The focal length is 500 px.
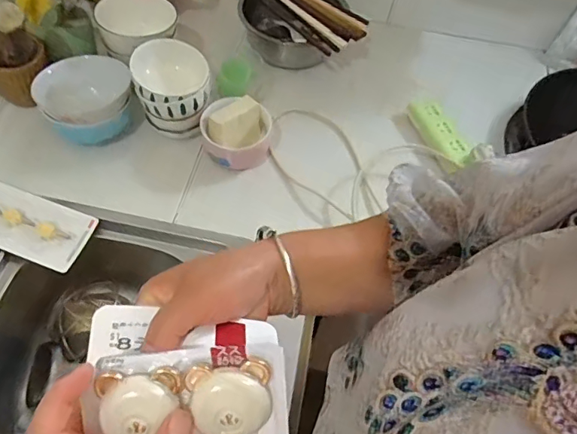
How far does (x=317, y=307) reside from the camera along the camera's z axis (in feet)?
1.202

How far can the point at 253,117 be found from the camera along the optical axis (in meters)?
0.778

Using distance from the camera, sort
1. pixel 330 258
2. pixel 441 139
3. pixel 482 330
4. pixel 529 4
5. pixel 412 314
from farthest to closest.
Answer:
1. pixel 529 4
2. pixel 441 139
3. pixel 330 258
4. pixel 412 314
5. pixel 482 330

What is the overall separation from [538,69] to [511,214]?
0.882m

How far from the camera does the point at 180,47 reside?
2.504 feet

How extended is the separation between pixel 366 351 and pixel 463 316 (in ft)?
0.334

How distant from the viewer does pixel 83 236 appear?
0.689 metres

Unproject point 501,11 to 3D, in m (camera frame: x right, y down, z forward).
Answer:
(0.415, -0.403, 1.018)

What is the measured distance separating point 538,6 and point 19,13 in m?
0.914

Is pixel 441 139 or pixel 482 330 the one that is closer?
pixel 482 330

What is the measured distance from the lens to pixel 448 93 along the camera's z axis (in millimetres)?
1101

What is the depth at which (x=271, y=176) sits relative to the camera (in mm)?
781

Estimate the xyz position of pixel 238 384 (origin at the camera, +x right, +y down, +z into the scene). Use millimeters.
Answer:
(-28, 94, 276)

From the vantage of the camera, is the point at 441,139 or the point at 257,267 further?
the point at 441,139

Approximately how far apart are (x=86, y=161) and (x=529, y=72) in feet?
2.858

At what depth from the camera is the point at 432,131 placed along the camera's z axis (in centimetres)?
85.5

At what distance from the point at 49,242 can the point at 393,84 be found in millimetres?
671

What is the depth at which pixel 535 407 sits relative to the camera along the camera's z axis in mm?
195

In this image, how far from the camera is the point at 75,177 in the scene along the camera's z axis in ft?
2.415

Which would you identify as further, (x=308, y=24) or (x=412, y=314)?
(x=308, y=24)

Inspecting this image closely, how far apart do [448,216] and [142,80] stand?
0.505 m

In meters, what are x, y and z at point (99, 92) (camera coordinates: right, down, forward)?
(-0.299, -0.197, 0.767)

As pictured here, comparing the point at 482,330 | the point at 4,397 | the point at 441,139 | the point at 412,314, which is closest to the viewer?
the point at 482,330
